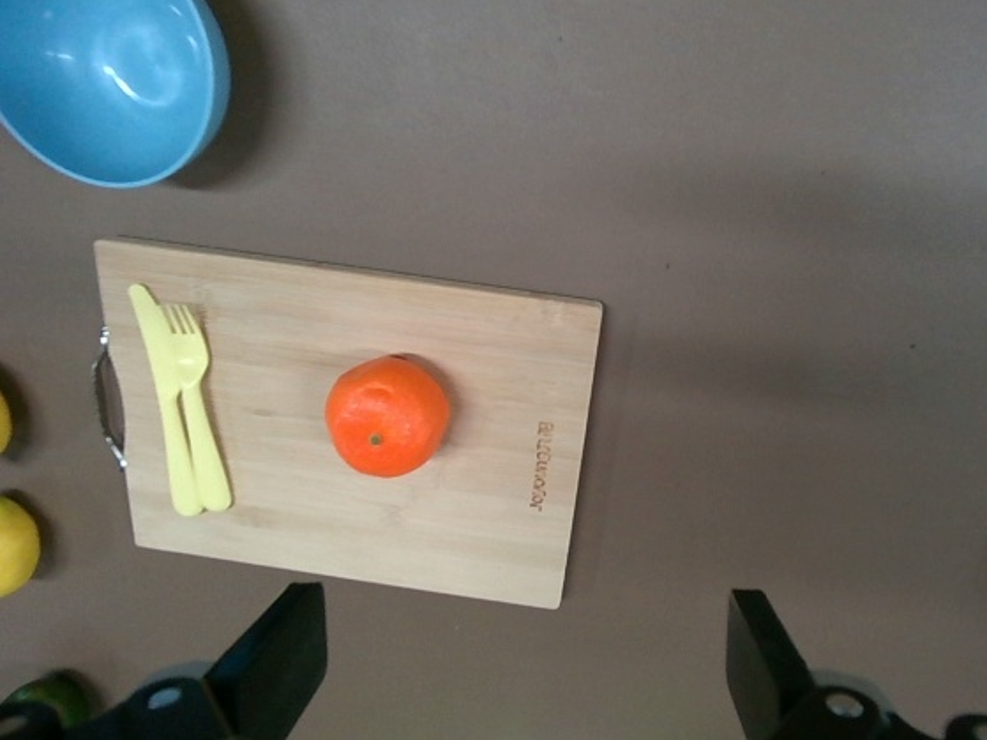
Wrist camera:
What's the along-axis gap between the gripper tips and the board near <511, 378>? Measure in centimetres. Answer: 29.3
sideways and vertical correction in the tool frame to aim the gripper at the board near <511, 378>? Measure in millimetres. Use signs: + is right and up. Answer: -29, 29
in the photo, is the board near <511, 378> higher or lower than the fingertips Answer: higher
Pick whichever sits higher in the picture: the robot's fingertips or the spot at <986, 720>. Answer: the robot's fingertips
